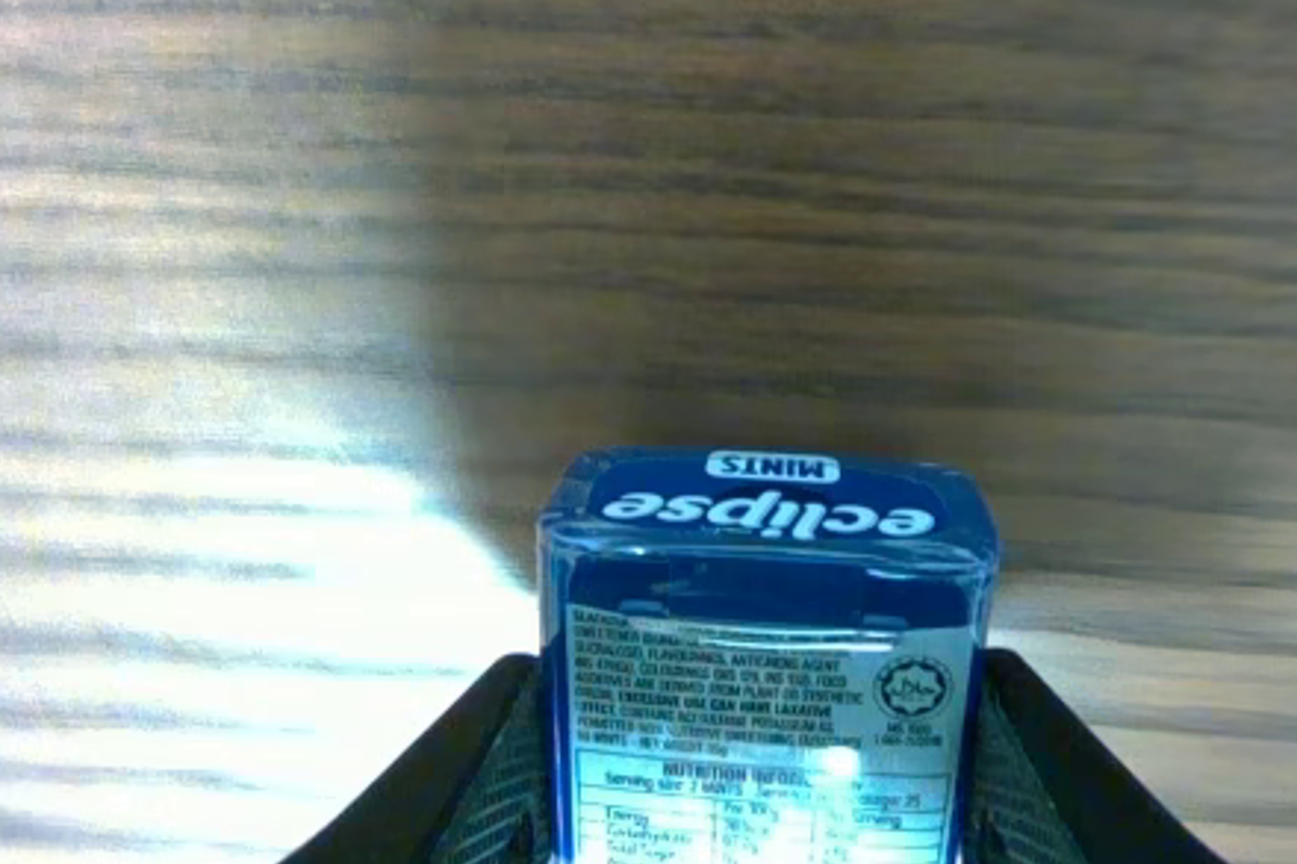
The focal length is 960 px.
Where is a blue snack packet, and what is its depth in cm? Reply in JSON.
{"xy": [770, 582], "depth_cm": 7.8}
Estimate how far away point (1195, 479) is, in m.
0.105
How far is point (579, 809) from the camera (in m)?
0.084
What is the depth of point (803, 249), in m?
0.098
